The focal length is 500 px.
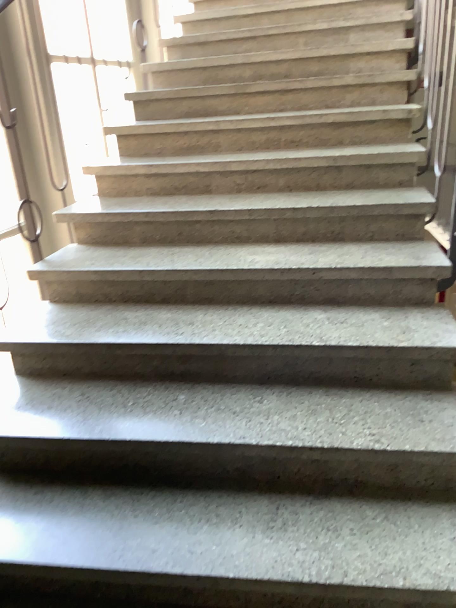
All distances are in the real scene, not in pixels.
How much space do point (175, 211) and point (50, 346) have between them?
0.78m

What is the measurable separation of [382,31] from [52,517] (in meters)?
2.90

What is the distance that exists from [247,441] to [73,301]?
88cm

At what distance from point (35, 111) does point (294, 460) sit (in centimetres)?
201

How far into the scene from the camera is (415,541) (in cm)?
114

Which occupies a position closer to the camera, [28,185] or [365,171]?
[365,171]

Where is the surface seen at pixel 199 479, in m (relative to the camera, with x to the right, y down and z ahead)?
(-0.08, 0.50, 1.39)

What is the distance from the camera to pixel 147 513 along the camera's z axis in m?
1.27

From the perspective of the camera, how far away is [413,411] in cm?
136

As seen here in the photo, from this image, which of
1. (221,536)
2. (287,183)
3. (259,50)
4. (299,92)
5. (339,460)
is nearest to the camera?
(221,536)

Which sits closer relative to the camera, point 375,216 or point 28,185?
point 375,216

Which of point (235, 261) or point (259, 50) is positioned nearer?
point (235, 261)

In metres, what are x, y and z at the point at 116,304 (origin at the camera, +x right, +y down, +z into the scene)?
(-0.40, 0.02, 1.84)

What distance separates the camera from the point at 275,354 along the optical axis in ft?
5.33

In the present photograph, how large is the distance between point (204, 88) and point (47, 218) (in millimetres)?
1126

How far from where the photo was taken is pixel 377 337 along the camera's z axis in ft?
5.04

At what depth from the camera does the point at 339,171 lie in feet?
6.98

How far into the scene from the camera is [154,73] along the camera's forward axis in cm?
292

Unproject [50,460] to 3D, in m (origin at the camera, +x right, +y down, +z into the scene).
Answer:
(-0.53, 0.49, 1.50)

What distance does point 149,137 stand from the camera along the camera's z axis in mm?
2467

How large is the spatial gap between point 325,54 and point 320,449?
7.45 ft

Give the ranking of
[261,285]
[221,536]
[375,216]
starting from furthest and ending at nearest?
1. [375,216]
2. [261,285]
3. [221,536]

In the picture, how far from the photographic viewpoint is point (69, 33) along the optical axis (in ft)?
9.91
